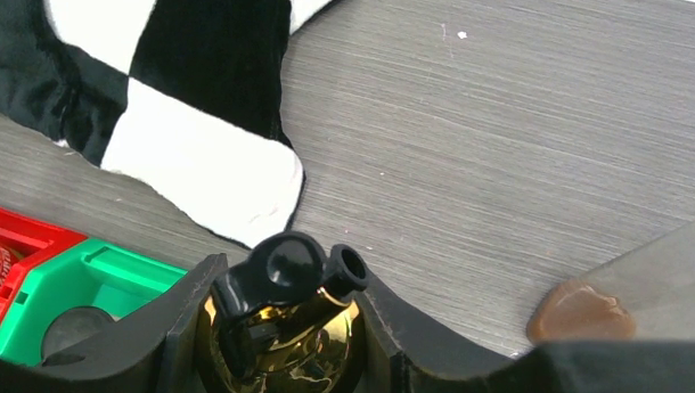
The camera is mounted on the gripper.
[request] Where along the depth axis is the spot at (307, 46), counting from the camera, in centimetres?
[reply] 45.3
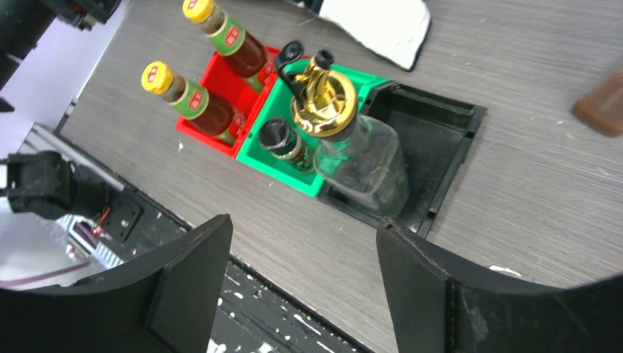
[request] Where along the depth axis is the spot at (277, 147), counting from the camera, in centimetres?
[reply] 34.5
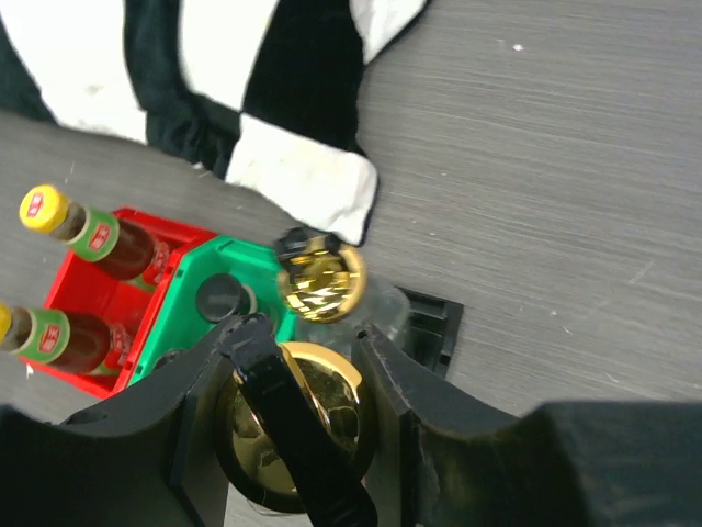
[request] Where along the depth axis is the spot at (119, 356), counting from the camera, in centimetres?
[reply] 39.8
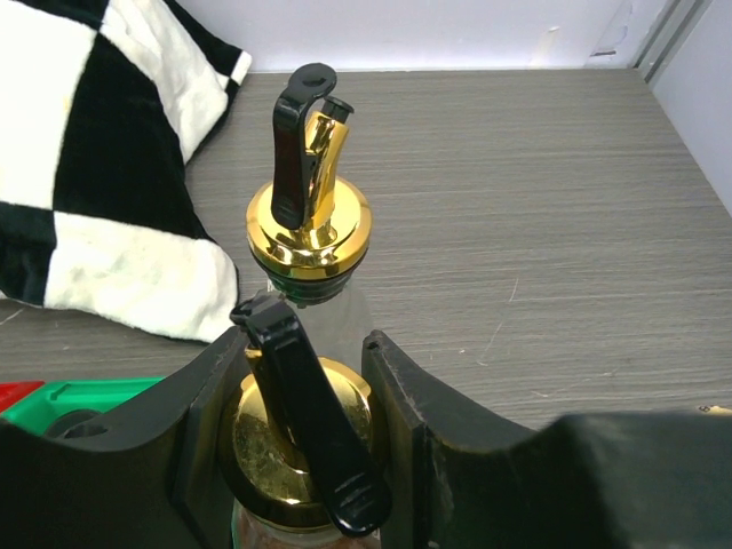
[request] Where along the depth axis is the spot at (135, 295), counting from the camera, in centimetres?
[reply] 35.0
